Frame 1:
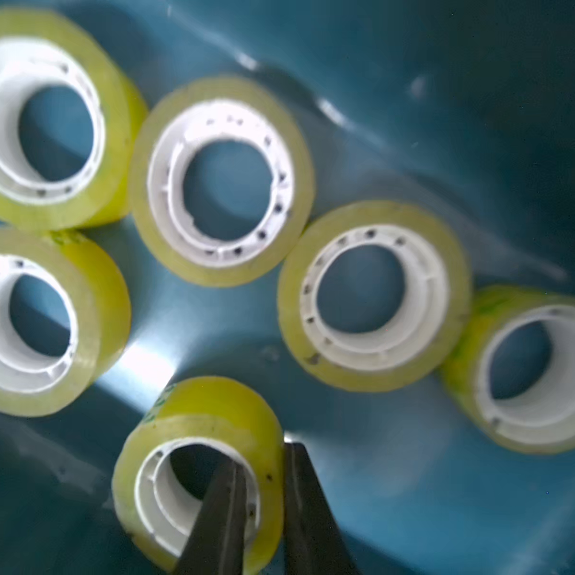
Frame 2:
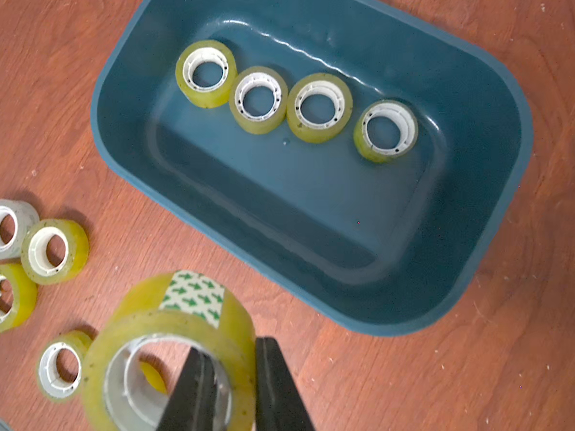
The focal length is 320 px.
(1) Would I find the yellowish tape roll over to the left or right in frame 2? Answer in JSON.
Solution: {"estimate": "left"}
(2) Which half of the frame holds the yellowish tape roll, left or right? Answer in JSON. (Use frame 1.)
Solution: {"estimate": "right"}
